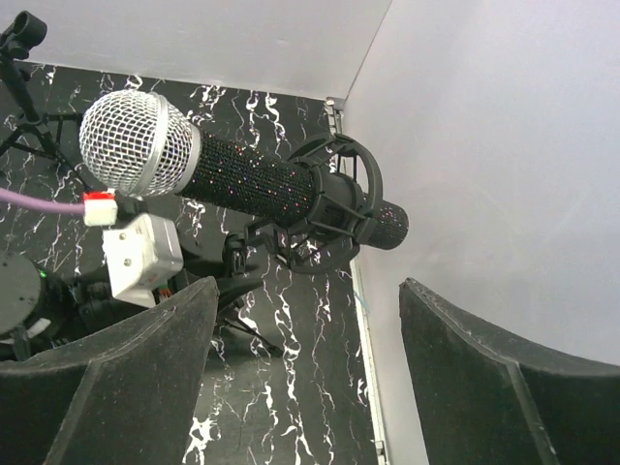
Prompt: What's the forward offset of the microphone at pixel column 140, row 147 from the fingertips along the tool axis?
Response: 68 millimeters

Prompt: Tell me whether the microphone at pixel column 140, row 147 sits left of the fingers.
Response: Yep

